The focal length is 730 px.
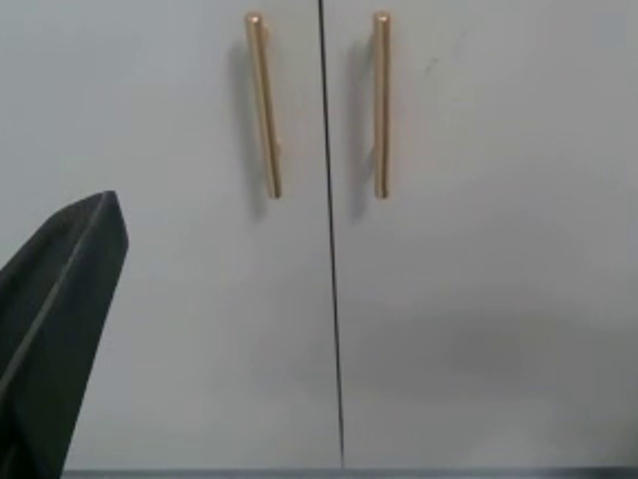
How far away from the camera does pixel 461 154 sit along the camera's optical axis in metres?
0.541

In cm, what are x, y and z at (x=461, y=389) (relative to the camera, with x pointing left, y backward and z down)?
(-14.8, -74.5, 15.5)

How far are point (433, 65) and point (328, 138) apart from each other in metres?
0.093

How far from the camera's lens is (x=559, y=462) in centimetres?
84.2

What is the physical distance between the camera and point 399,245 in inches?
23.87

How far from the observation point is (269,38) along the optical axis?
0.478 metres

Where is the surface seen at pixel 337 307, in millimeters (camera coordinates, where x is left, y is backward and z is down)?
(-17, -659, 61)

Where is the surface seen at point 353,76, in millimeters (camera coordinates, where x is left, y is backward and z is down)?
(-24, -498, -112)

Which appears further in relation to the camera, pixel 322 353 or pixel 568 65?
pixel 322 353

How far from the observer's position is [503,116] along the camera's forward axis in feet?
1.704

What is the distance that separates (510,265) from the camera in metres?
0.622

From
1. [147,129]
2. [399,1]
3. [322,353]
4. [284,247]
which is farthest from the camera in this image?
[322,353]

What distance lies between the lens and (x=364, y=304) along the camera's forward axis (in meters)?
0.656

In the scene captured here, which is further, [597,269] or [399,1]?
[597,269]

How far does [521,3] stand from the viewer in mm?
460

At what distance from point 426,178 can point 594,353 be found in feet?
0.939

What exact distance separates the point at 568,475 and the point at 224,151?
67.8 centimetres

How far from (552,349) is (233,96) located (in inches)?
15.87

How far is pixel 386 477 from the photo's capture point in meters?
0.952

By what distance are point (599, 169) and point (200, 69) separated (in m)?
0.307

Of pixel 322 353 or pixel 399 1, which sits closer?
pixel 399 1

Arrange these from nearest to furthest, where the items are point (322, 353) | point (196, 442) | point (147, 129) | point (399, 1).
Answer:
point (399, 1) → point (147, 129) → point (322, 353) → point (196, 442)

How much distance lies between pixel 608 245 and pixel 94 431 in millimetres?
562
